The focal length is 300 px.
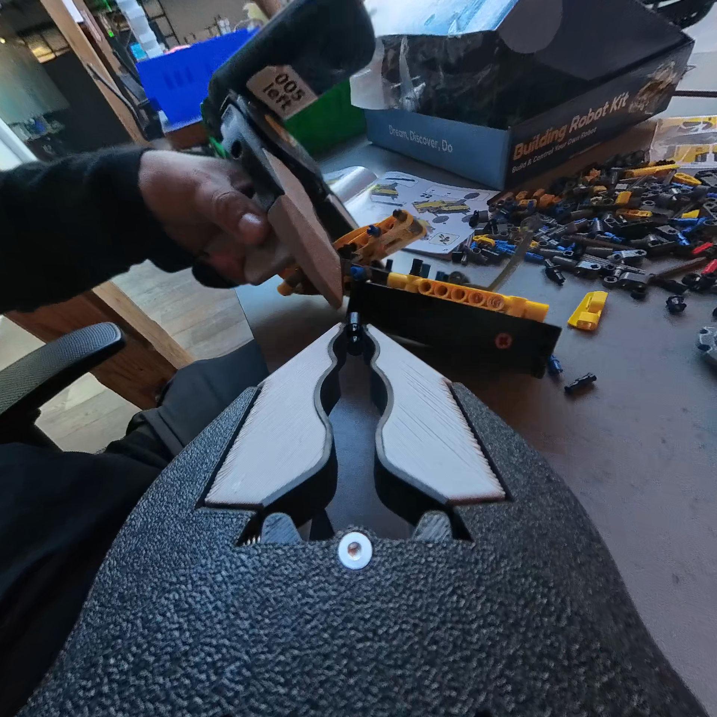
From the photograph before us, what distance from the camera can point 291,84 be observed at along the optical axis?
19.6cm

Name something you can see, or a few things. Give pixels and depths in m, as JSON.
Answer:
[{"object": "chair armrest", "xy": [58, 357], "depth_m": 0.346}, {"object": "open dark kit box", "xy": [543, 108], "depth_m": 0.301}, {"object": "instruction booklet", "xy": [422, 209], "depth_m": 0.328}, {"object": "small black pin", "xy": [353, 324], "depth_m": 0.141}]

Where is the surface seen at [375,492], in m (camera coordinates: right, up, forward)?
(0.009, -0.069, 0.155)

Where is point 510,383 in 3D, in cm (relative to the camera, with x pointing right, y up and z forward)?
(8.9, -1.5, 17.7)

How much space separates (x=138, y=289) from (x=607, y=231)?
7.746 ft

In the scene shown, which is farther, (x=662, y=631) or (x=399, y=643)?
(x=662, y=631)

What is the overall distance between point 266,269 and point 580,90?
35.9cm

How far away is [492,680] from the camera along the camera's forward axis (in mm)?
39

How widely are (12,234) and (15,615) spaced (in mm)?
261

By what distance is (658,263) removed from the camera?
0.682 ft

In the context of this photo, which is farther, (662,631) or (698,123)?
(698,123)

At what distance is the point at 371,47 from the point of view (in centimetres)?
18.5

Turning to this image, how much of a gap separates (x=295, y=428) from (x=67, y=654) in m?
0.051

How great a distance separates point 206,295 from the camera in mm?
1674

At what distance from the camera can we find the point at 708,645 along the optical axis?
3.92 inches

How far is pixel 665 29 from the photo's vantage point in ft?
0.922

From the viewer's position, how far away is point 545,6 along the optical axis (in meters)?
0.227

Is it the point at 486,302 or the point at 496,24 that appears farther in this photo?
the point at 496,24
